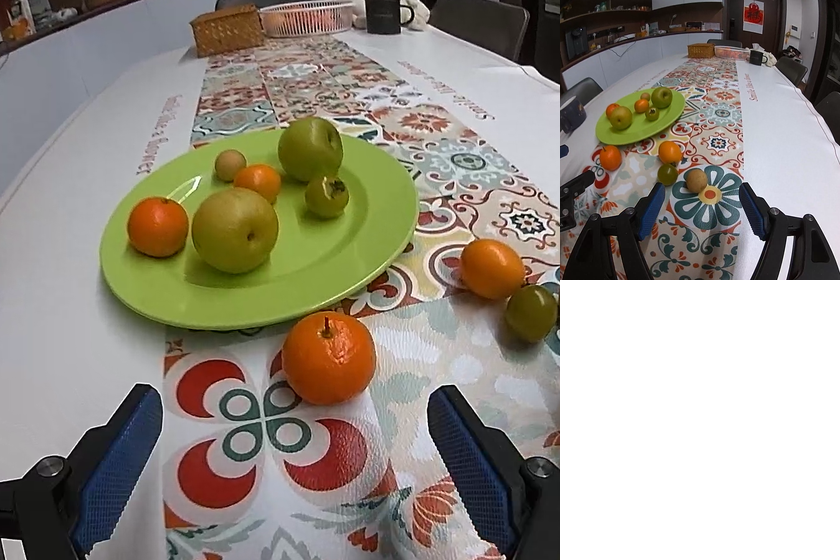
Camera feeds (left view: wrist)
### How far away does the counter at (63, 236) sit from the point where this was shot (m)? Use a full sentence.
The camera is separated from the counter at (63, 236) by 0.315 m.

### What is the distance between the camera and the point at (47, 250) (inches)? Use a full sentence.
Relative to the camera, the point at (47, 250) sits at a depth of 11.9 in.

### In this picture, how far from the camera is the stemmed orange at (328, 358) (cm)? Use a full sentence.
Seen from the camera, the stemmed orange at (328, 358) lies at a depth of 15.0 cm.

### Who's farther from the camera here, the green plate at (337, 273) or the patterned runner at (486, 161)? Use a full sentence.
Looking at the green plate at (337, 273) and the patterned runner at (486, 161), the one further back is the patterned runner.

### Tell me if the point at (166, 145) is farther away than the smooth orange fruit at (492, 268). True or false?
true

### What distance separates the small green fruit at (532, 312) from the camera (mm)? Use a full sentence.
The small green fruit at (532, 312) lies at roughly 158 mm from the camera.

